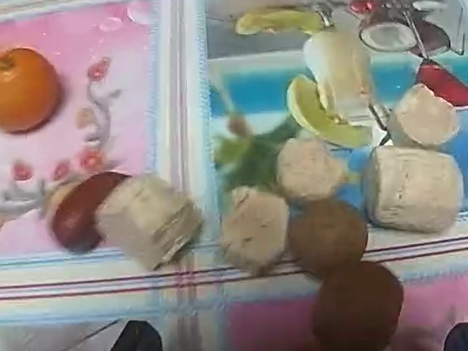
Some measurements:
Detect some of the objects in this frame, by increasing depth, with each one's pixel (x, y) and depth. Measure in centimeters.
1. beige food chunk: [151, 222], 14.0 cm
2. brown ball: [326, 236], 14.6 cm
3. beige food chunk: [253, 236], 14.9 cm
4. brown ball: [72, 222], 14.9 cm
5. beige food chunk: [406, 189], 15.3 cm
6. beige food chunk: [308, 171], 16.3 cm
7. beige food chunk: [421, 118], 17.9 cm

